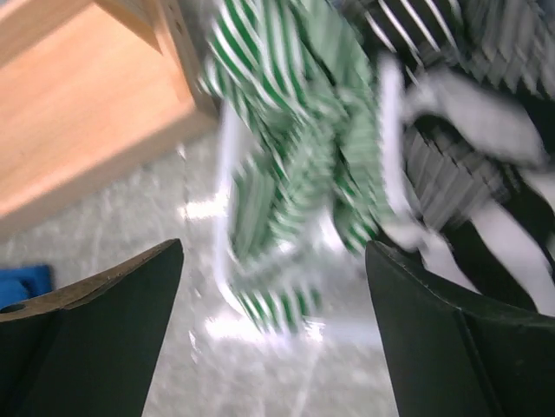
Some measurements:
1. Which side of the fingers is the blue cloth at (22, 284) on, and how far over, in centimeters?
For the blue cloth at (22, 284): 31.0 cm to the left.
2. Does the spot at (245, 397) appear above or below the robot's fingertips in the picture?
The spot at (245, 397) appears below the robot's fingertips in the picture.
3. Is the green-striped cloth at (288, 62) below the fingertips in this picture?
No.
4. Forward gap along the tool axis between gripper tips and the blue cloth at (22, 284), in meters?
The blue cloth at (22, 284): 0.104 m.
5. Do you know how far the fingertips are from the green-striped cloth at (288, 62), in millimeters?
120 mm in a straight line.
